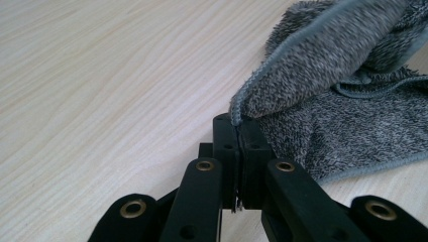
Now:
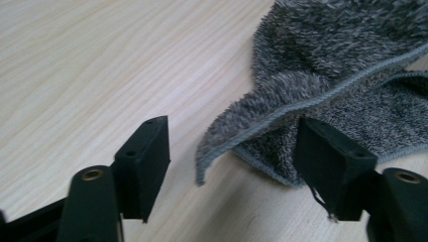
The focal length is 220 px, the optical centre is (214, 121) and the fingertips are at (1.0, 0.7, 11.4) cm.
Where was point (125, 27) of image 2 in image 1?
[146, 41]
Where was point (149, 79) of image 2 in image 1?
[167, 87]
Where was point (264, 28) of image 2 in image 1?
[277, 36]
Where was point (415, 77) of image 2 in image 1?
[427, 80]
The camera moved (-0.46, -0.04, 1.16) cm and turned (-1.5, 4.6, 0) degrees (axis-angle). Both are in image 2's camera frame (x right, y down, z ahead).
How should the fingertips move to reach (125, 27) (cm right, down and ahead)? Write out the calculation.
In image 1: (146, 41)
Lens distortion: small
Without the rotation = (146, 41) rotated by (1.5, -4.6, 0) degrees = (125, 32)
Parallax in y = 32 - 27 = 5 px, too small to triangulate
Depth ≈ 21.5 cm
Right of the camera = (x - centre x) × depth / focal length = (125 - 214) × 21.5 / 220 = -8.7 cm
Down from the camera = (y - centre y) × depth / focal length = (27 - 121) × 21.5 / 220 = -9.2 cm
Offset = (right, down, depth) - fingertips = (-8.7, -9.2, 21.5) - (1.0, 0.7, 11.4) = (-9.7, -9.9, 10.1) cm
Would closing now pinch that exact spot? no
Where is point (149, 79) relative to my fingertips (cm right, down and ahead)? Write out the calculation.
In image 1: (167, 87)
Lens distortion: small
Without the rotation = (167, 87) rotated by (1.5, -4.6, 0) degrees = (148, 80)
Parallax in x = 148 - 149 = -1 px, too small to triangulate
Depth ≈ 18.7 cm
Right of the camera = (x - centre x) × depth / focal length = (149 - 214) × 18.7 / 220 = -5.5 cm
Down from the camera = (y - centre y) × depth / focal length = (79 - 121) × 18.7 / 220 = -3.6 cm
Offset = (right, down, depth) - fingertips = (-5.5, -3.6, 18.7) - (1.0, 0.7, 11.4) = (-6.5, -4.3, 7.3) cm
Would closing now pinch that exact spot? no
